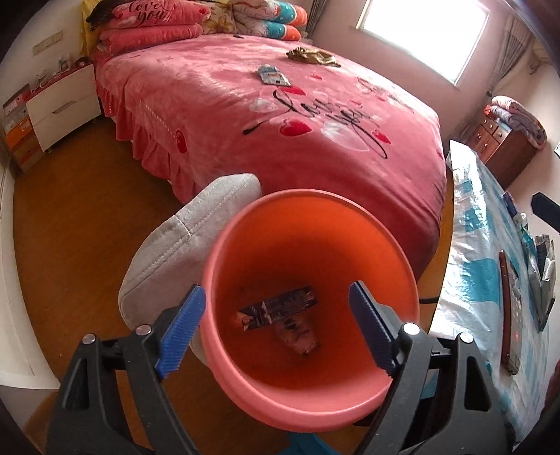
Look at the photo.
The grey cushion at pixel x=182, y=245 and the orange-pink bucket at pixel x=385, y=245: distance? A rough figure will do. About 217 millimetres apart.
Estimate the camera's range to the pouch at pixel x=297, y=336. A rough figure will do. Its depth is about 282 millimetres.
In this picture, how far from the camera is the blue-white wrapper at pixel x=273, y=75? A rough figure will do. The blue-white wrapper at pixel x=273, y=75 sits about 506 millimetres away.
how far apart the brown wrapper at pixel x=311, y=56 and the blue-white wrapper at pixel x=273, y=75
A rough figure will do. I get 498 millimetres.
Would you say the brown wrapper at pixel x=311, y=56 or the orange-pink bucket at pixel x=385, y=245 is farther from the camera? The brown wrapper is further.
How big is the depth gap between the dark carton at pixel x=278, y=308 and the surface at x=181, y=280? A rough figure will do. 93 millimetres farther.
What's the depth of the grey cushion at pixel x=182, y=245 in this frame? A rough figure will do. I'd say 200 millimetres.
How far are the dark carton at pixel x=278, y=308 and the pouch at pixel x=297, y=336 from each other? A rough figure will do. That's roughly 51 millimetres.
